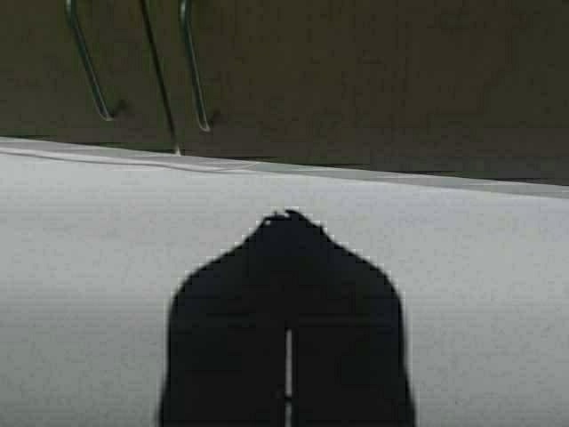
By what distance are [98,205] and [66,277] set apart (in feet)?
0.42

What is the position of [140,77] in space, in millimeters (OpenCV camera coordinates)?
(-119, -87, 402)

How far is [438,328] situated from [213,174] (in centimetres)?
38.5

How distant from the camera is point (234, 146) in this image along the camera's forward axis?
1.439 ft

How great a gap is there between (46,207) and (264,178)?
1.017 feet

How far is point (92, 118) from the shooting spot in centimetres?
43.6

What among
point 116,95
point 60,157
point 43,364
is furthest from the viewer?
point 60,157

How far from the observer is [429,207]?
0.79 m

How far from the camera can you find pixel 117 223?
780 millimetres

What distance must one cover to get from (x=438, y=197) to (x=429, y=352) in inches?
9.19

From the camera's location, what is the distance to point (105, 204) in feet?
2.64

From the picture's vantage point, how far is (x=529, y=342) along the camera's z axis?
64.9cm

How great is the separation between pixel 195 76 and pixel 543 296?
1.689 ft

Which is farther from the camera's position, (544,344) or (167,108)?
(544,344)

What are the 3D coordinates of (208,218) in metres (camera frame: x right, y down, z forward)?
(-0.140, 0.025, 0.787)

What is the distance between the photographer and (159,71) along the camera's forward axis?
0.40 m

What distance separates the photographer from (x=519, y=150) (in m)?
0.42

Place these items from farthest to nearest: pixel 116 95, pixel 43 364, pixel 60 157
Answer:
pixel 60 157
pixel 43 364
pixel 116 95

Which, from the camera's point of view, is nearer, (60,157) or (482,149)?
(482,149)

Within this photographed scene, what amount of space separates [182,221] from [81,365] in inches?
9.09

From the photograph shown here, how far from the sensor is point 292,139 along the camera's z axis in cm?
43.2

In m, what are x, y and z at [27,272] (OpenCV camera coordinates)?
(-0.360, 0.092, 0.722)

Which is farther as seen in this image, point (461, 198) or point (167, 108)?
point (461, 198)
